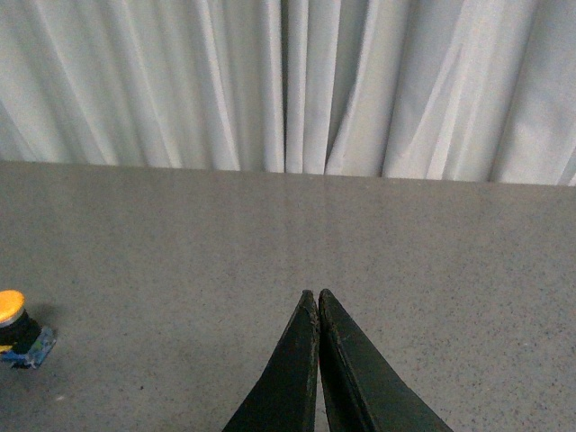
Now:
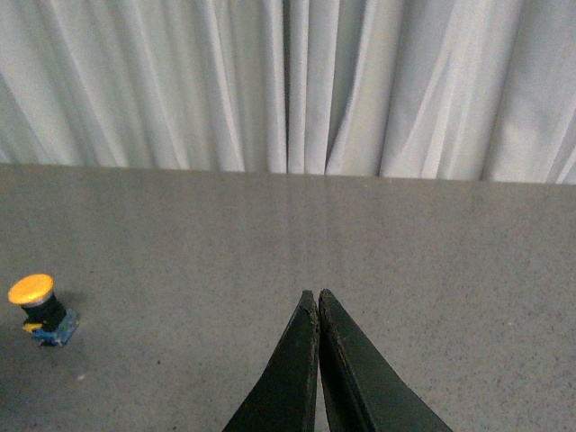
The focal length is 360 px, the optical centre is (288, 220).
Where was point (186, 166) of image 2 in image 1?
[179, 165]
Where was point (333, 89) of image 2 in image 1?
[334, 85]
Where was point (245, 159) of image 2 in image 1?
[240, 158]
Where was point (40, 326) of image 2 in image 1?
[10, 348]
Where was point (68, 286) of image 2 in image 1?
[47, 298]
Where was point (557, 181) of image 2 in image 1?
[570, 183]
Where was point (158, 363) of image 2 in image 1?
[142, 387]
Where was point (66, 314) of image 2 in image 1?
[40, 332]
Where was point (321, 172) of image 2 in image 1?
[321, 172]
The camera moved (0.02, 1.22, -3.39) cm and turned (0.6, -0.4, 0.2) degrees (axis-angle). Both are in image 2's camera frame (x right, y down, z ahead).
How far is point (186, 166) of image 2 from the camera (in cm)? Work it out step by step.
Match in image 1: (179, 165)
Lens distortion: small
Corrected for the turn = (179, 165) rotated by (-0.6, 0.4, -0.2) degrees = (182, 169)
Disparity in x = 182 - 186 = -4 px, too small to triangulate
Depth ≈ 74.6 cm
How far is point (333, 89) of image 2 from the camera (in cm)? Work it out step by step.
Match in image 1: (334, 85)
Lens distortion: small
Corrected for the turn = (334, 85) rotated by (-0.6, 0.4, -0.2) degrees = (336, 89)
Disparity in x = 336 - 333 = 3 px, too small to triangulate
Depth ≈ 58.2 cm
